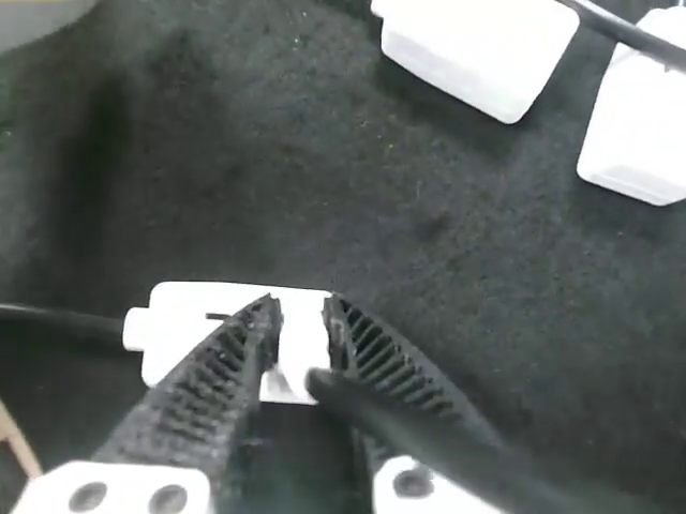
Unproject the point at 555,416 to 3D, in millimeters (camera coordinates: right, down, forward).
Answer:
(61, 46, 137)

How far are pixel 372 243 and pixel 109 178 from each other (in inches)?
3.21

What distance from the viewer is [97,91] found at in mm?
150

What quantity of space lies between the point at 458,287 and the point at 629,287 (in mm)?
48

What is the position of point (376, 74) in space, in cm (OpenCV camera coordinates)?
(1.2, -5.3, 14.7)

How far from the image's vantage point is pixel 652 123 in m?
0.125

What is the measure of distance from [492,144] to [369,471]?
102 millimetres

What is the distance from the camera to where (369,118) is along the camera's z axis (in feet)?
0.480

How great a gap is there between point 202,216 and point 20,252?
2.17 inches

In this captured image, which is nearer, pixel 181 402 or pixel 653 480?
pixel 181 402

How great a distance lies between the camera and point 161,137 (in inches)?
5.83

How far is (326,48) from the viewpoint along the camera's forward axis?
0.149m

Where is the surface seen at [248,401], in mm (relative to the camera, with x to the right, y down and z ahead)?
(-17, 29, 94)

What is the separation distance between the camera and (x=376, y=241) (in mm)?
143

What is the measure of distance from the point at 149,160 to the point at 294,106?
0.047 m

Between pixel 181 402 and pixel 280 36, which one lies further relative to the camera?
pixel 280 36

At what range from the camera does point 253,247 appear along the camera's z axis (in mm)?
144

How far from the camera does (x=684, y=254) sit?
139 mm

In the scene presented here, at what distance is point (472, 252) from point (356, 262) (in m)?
0.034

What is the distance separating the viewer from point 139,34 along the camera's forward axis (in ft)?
0.497
